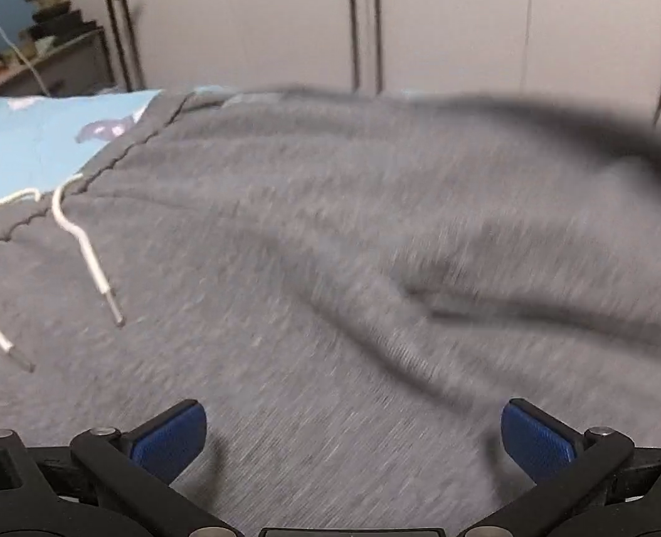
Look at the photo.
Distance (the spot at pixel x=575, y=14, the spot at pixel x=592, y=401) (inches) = 44.1
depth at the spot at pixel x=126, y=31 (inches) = 54.0
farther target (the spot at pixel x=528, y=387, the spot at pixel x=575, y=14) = spot at pixel x=575, y=14
